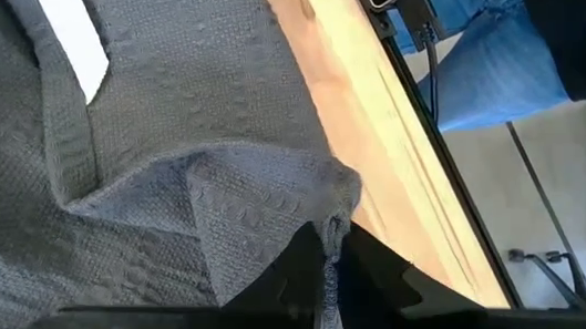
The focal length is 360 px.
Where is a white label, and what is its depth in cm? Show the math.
Location: (67, 30)
Edge pixels: (56, 36), (91, 20)
Apparent size = sqrt((91 - 56)^2 + (36 - 20)^2) = 38 px
True size ≈ 1.5 cm
Distance from the camera = focal length * true size / apparent size = 360 * 1.5 / 38 = 14.2 cm
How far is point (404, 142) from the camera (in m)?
0.266
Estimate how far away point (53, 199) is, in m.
0.134
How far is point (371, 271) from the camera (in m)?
0.071
